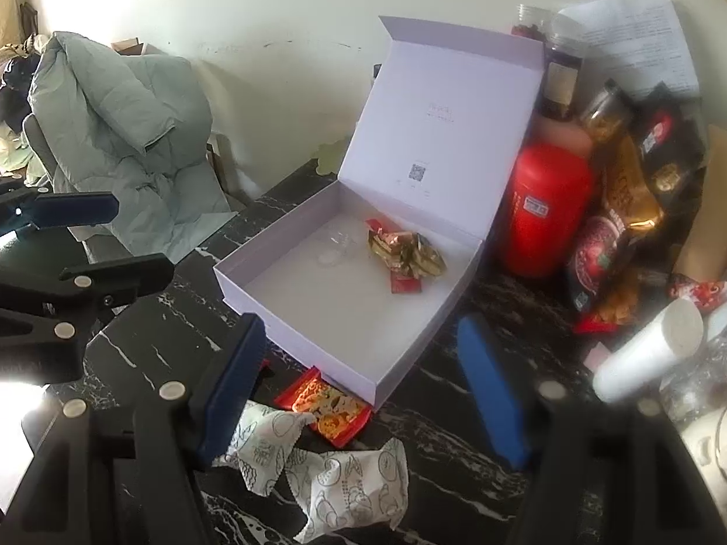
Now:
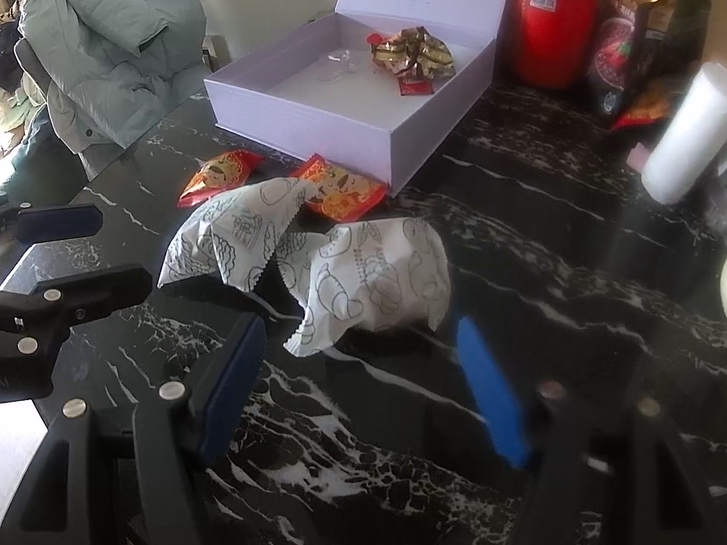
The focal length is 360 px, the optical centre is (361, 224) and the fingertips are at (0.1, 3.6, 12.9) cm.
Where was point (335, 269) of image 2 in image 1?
[329, 496]
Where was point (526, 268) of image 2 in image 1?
[471, 476]
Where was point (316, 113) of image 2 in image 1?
[316, 350]
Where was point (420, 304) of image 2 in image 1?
[384, 518]
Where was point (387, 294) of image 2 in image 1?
[363, 513]
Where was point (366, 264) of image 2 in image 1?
[350, 493]
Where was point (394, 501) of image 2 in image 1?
out of view
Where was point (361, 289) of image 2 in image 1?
[346, 512]
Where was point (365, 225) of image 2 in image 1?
[351, 459]
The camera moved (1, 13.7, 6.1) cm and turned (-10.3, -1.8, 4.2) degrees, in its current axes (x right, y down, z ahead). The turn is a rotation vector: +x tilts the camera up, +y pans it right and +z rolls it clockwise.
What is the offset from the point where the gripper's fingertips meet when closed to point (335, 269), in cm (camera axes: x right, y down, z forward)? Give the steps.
Same point in image 1: (329, 496)
Lens distortion: too large to triangulate
Depth by eye ≈ 17.8 cm
Right of the camera = (x - centre x) × depth / focal length = (335 - 361) × 17.8 / 360 = -1.3 cm
Down from the camera = (y - centre y) × depth / focal length = (269 - 224) × 17.8 / 360 = 2.2 cm
Offset = (right, down, depth) - fingertips = (-1.3, 2.2, 17.8) - (0.1, 3.6, 12.9) = (-1.4, -1.4, 4.9) cm
Would the fingertips close on that exact spot? no
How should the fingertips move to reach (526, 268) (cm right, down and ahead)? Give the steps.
Same point in image 1: (471, 476)
Lens distortion: too large to triangulate
Depth by eye ≈ 21.9 cm
Right of the camera ≈ 10.9 cm
Down from the camera ≈ 2.9 cm
Offset = (right, down, depth) - fingertips = (10.9, 2.9, 21.9) - (0.1, 3.6, 12.9) = (10.8, -0.7, 9.0) cm
Would the fingertips close on that exact spot? no
